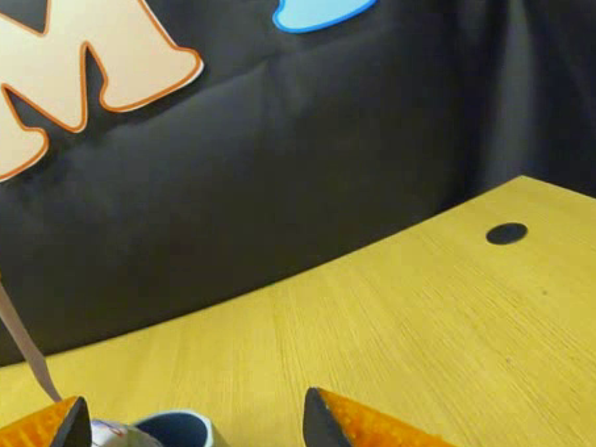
excess range of the spot at pixel (415, 220) relative to the wooden desktop at (507, 358): 13 inches
distance from camera to the spot at pixel (144, 283): 23 inches
the spot at pixel (386, 316) z distance from camera: 17 inches
the spot at pixel (65, 83) vs the spot at pixel (459, 331) farther: the spot at pixel (65, 83)
measured depth of the spot at pixel (146, 40): 19 inches
measured depth of the spot at pixel (476, 264): 18 inches
real distance the spot at pixel (415, 220) to the wooden desktop at (507, 358): 14 inches
distance the spot at pixel (65, 83) to the spot at pixel (146, 40): 5 inches
